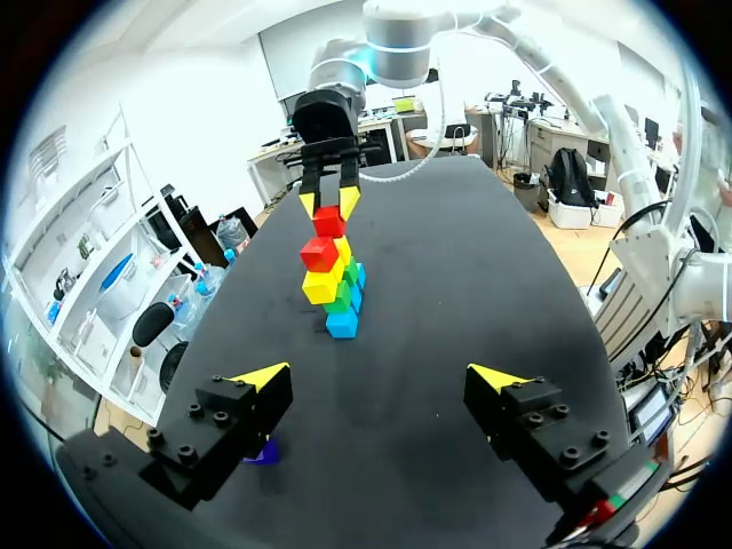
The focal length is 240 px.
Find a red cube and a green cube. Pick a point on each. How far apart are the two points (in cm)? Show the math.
Red cube: pixel (318, 254), depth ≈ 25.5 cm
Green cube: pixel (341, 305), depth ≈ 29.1 cm
Offset across the image ≈ 6.3 cm
Depth offset = 29.1 - 25.5 = 3.6 cm
Distance = sqrt(offset across the image^2 + depth offset^2) = sqrt(6.3^2 + 3.6^2) = 7.3 cm
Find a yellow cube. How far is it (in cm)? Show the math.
Location: (318, 285)
Opposite edges: (321, 272), (333, 301)
Size in the image = sqrt((333 - 321)^2 + (301 - 272)^2) = 31 px
Actual size ≈ 3.7 cm
Depth = focal length * actual size / size in the image = 240 * 3.7 / 31 = 28.6 cm
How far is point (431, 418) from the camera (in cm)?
21.4
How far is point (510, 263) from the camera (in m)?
0.342
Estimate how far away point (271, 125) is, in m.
2.604
